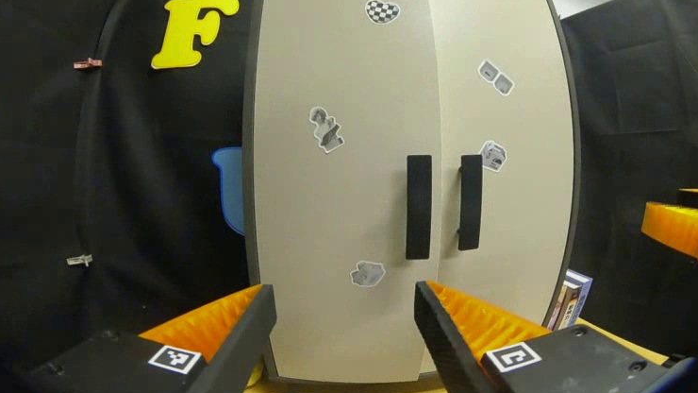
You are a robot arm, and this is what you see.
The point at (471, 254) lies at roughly 38.9 cm from the camera.
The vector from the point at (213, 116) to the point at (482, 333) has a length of 92.6 cm.
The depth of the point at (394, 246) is 37.8 cm.
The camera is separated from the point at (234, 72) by 81.5 cm.
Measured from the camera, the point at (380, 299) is 39.4 cm away.
